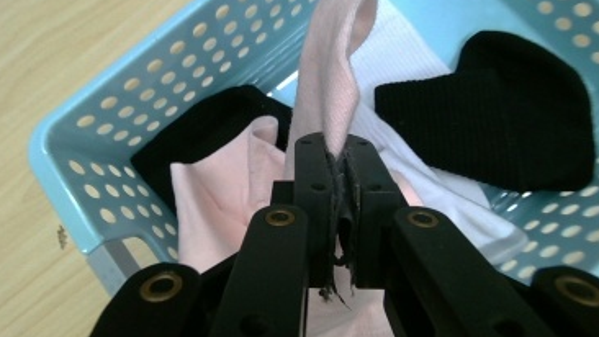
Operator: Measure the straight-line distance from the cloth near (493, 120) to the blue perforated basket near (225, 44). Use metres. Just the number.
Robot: 0.159
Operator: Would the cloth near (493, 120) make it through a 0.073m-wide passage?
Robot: no
